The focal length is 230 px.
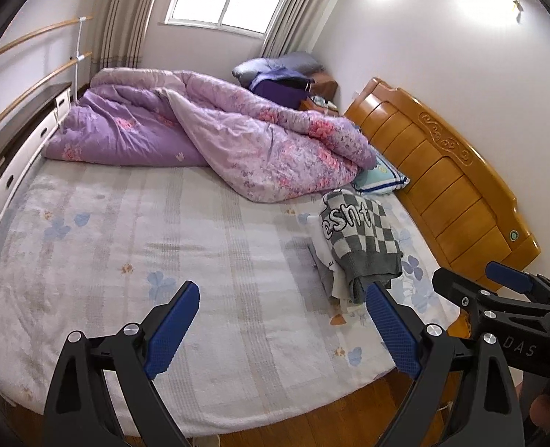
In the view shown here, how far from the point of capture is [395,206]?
1.220 m

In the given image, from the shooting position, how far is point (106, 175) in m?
0.659

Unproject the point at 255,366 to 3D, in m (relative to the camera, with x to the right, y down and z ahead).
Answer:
(-0.052, 0.353, 0.478)

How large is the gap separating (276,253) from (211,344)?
0.364 meters

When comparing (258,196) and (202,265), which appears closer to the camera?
(202,265)

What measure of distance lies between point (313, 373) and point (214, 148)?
829mm

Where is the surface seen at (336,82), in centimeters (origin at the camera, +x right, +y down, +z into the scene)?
(67.3, -156.7, 207.6)

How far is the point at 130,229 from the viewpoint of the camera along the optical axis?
587mm

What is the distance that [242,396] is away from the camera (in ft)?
1.361

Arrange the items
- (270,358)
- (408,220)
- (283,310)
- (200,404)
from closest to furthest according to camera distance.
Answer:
(200,404)
(270,358)
(283,310)
(408,220)

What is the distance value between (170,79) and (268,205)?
98.4cm

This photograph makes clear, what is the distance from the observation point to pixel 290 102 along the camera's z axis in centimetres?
201.2

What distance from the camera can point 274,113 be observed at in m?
1.011

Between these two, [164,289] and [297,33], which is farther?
[297,33]

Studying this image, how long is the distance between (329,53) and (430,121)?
1.840 meters

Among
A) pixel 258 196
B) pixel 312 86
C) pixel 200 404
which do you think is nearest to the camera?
pixel 200 404

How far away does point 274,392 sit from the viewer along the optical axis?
44.6 centimetres

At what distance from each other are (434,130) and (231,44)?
260.7 centimetres

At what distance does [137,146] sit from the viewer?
2.349ft

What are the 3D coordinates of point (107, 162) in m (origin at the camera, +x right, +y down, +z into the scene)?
(-0.653, -0.232, 0.676)

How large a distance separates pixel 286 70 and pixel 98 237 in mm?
2241

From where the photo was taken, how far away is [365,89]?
5.185ft

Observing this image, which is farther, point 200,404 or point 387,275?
point 387,275
